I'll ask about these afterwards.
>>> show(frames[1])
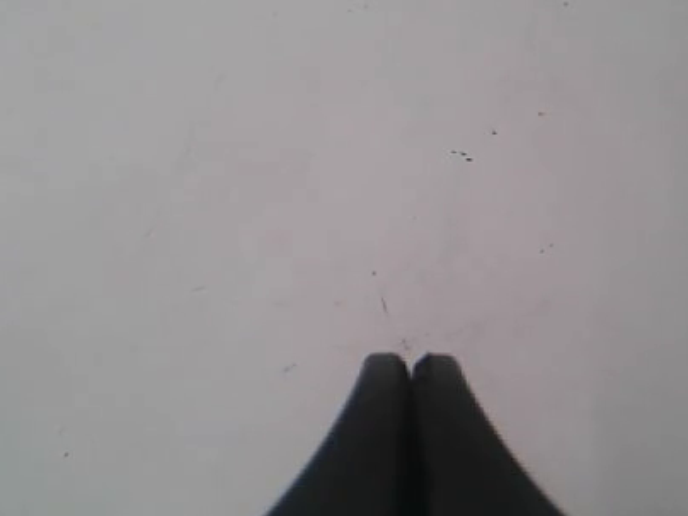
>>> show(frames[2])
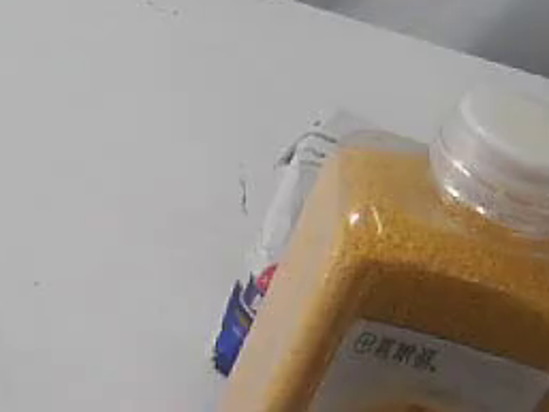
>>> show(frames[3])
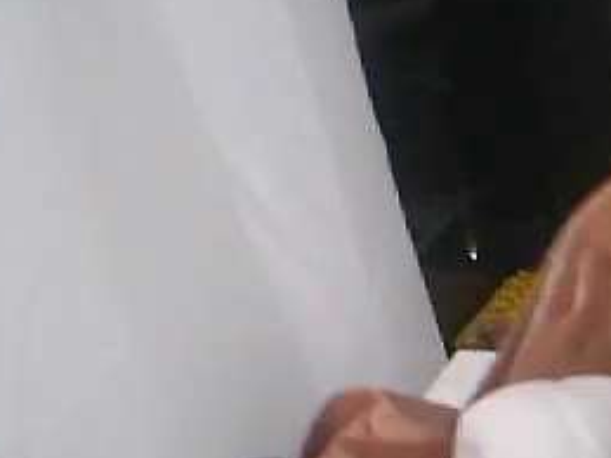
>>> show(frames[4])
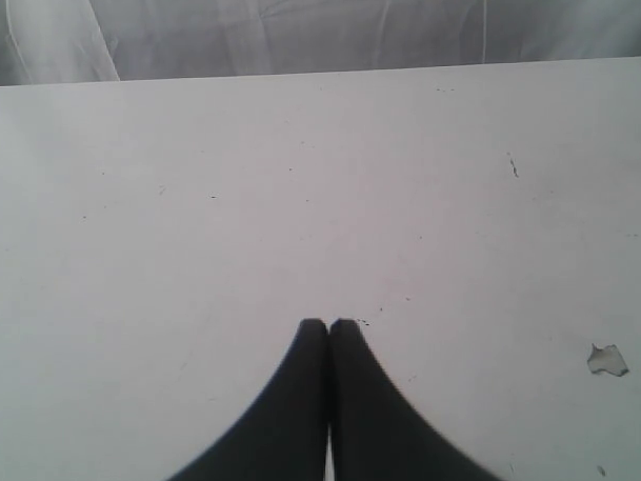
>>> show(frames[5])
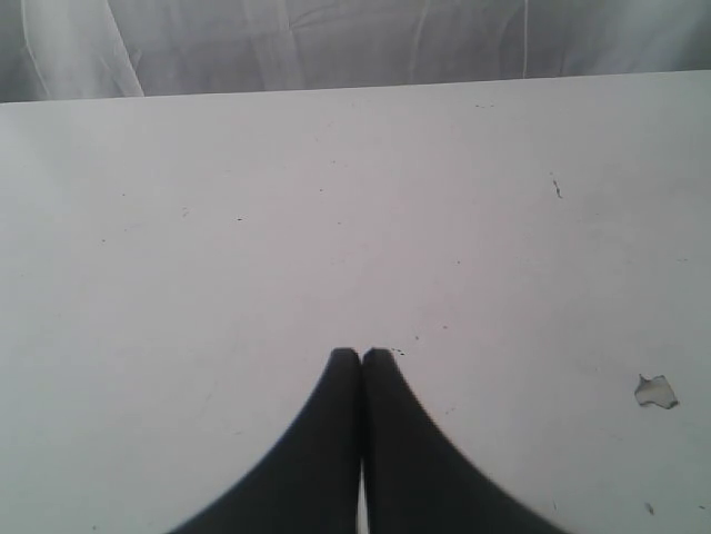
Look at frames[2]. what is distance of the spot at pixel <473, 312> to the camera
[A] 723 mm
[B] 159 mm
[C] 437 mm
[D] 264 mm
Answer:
[D]
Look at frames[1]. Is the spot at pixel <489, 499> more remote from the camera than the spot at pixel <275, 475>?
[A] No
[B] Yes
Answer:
[A]
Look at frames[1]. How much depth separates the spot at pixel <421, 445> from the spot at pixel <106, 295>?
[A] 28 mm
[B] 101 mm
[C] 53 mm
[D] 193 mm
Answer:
[D]
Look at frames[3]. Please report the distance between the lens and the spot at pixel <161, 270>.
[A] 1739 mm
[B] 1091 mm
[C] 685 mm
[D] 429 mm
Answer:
[C]
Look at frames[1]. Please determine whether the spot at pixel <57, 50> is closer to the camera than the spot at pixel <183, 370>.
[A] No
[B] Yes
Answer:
[A]
